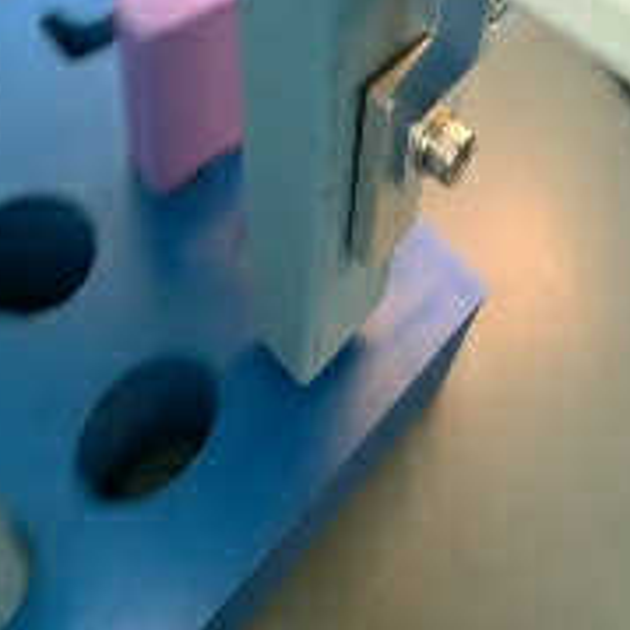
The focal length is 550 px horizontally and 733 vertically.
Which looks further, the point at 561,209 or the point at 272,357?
the point at 561,209

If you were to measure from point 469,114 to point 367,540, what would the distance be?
21.4 centimetres

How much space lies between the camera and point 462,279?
0.206 m

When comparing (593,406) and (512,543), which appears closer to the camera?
(512,543)

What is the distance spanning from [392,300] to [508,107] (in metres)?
0.198

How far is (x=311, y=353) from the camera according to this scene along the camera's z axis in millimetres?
165

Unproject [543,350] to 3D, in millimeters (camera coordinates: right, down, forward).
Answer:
(107, 12, 261)

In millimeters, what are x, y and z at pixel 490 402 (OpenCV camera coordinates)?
(77, 29, 244)

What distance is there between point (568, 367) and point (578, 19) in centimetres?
21.6

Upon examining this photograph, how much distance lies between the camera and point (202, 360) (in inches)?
6.87

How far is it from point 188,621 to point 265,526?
2.7 centimetres

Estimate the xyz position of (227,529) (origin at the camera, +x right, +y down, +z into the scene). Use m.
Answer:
(-0.024, 0.044, 0.152)

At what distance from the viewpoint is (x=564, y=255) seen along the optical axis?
0.292 meters

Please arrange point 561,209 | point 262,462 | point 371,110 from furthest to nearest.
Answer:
point 561,209
point 262,462
point 371,110

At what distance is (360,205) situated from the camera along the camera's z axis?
0.134 meters

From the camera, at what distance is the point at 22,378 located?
0.162m

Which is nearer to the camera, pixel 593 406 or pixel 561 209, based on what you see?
pixel 593 406

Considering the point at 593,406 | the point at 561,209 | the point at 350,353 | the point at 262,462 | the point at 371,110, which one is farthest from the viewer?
the point at 561,209

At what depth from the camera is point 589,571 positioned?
215mm

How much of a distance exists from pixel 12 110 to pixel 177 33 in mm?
86

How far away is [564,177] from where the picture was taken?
321 millimetres

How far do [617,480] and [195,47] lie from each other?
21.2 cm

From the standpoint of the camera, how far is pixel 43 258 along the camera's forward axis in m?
0.211
